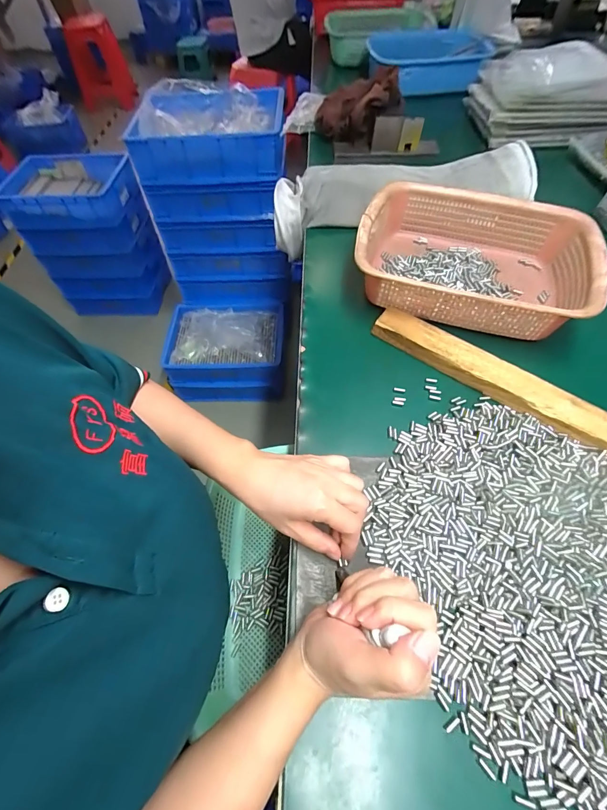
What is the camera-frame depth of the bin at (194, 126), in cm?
98.3
